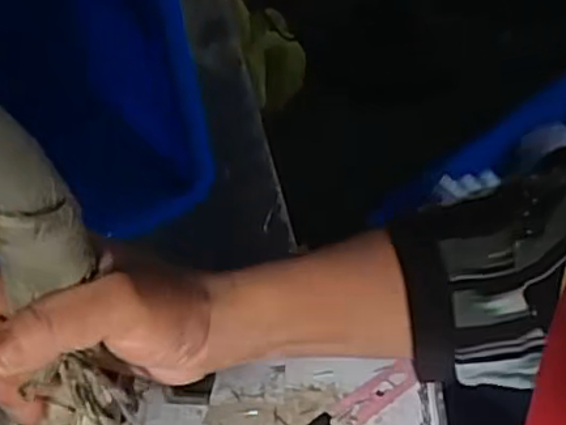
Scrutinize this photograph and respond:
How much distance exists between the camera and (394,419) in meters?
0.49

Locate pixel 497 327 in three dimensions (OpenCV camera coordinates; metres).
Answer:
(0.104, 0.056, 0.381)

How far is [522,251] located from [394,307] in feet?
0.22

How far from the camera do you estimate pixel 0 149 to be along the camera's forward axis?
263 mm

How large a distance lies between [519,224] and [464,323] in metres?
0.05

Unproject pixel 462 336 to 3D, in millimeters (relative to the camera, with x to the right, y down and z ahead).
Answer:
(86, 60, 379)

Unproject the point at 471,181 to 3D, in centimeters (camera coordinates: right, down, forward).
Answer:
(22.3, -3.7, 94.4)

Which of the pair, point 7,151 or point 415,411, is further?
point 415,411

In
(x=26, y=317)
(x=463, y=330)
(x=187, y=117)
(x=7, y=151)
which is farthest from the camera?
(x=187, y=117)

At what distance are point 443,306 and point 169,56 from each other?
374mm

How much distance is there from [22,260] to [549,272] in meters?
0.22

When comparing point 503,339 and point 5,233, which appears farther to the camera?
point 503,339

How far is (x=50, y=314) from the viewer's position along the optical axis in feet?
0.95

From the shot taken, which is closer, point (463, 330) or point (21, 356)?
point (21, 356)

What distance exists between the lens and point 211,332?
335 millimetres

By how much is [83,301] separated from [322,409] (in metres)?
0.25

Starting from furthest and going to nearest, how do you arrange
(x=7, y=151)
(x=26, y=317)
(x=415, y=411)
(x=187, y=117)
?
(x=187, y=117) > (x=415, y=411) > (x=26, y=317) > (x=7, y=151)

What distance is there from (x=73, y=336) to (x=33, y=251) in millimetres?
36

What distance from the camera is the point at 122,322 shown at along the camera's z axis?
301mm

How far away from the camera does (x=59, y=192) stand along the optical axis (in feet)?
0.92

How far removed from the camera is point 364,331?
0.37 metres

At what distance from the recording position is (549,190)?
0.38 meters

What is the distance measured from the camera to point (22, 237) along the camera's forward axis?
278 millimetres
